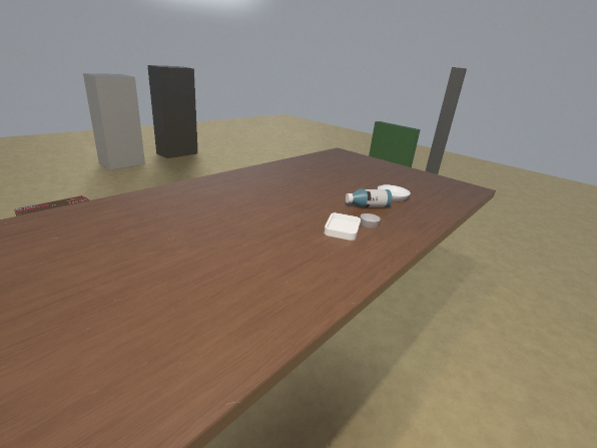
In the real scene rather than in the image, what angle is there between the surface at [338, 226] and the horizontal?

About 7°

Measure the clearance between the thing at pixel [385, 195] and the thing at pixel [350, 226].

About 9.6 cm

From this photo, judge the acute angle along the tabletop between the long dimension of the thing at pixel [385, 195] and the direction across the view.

About 12°

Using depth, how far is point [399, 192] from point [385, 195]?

About 18.4 cm

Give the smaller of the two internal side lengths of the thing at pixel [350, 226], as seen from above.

About 7.3 cm

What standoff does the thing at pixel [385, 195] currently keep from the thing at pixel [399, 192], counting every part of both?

About 2.9 cm

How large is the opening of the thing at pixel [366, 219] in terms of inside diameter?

About 5.3 cm

